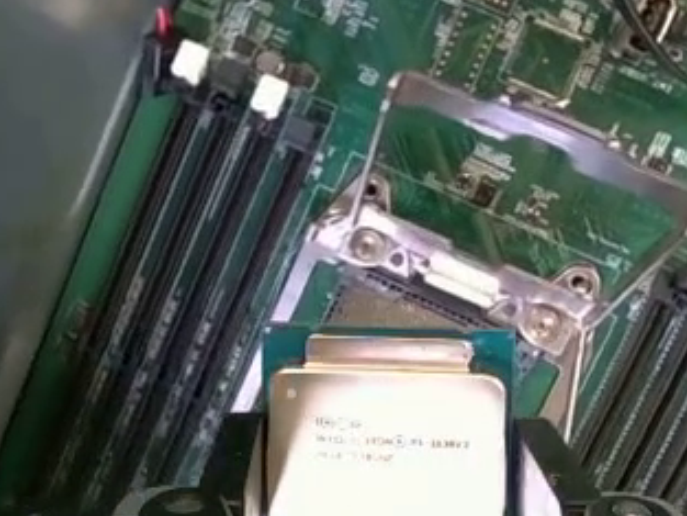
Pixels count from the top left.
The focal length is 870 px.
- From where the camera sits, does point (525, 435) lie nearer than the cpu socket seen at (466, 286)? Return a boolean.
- True
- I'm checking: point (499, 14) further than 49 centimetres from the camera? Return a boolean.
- False
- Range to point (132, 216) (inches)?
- 8.8 inches
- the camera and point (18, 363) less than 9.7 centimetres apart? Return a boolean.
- False
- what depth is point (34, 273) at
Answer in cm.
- 21.3 centimetres
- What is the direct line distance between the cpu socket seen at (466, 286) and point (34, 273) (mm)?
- 106 millimetres
